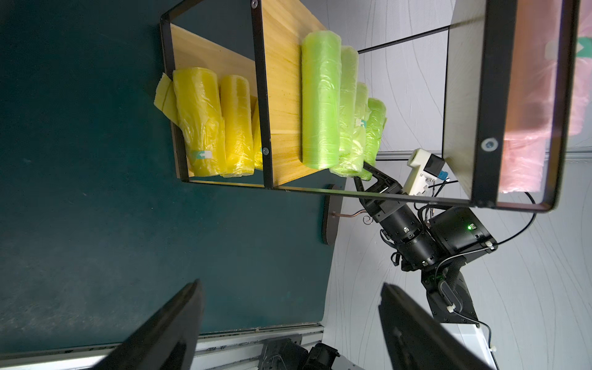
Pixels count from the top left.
Operator: If a person looks straight into the lens, is the yellow roll located at (194, 81) on their right side relative to the lime green roll located at (377, 120)?
Robot: yes
Operator: Poking the lime green roll located at (377, 120) so it drifts toward the yellow roll located at (194, 81): right or left side, as the camera sees it?
Robot: right
Operator: If depth is the z coordinate along the optical axis, pointing away from the lens, is the depth of the yellow roll located at (194, 81) higher than that of the lime green roll located at (377, 120)?
Robot: no
Operator: If someone said the lime green roll located at (377, 120) is farther from the camera than the yellow roll located at (194, 81), would they be wrong or right?
Robot: right
